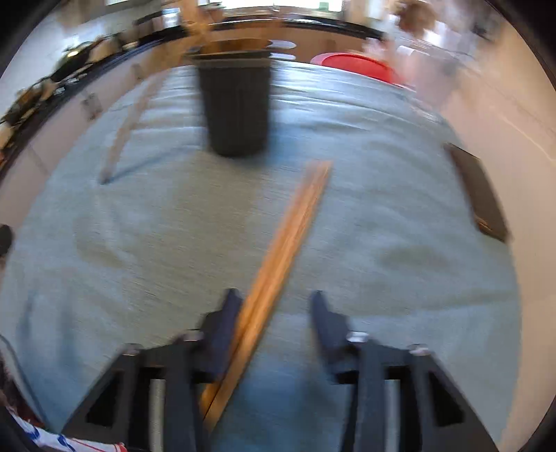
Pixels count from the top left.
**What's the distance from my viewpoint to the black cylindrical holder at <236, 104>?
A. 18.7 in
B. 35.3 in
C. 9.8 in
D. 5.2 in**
D.

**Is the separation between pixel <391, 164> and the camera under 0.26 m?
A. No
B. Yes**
B.

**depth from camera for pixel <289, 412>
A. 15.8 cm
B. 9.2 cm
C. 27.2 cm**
B.

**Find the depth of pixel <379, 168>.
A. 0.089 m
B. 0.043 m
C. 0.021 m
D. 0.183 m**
D.

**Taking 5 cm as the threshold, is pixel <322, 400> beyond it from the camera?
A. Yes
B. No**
A.

